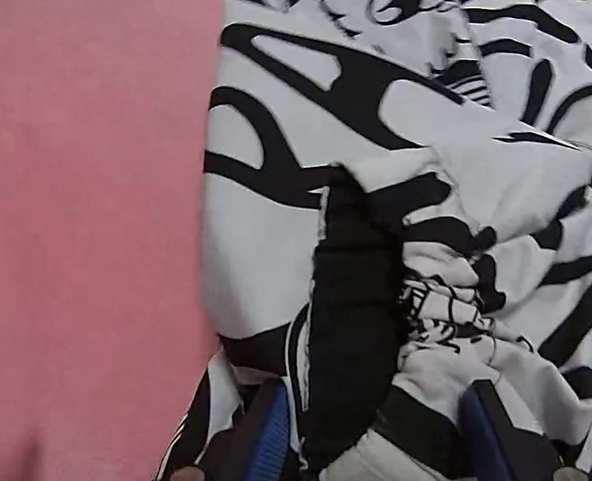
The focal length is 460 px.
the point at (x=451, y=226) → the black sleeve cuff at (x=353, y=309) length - 0.038 m.
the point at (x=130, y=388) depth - 0.188 m.
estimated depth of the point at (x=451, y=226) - 0.127 m.
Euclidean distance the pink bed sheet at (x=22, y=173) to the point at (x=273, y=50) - 0.216 m.
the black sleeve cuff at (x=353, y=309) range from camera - 0.121 m.
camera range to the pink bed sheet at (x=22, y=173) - 0.288 m.
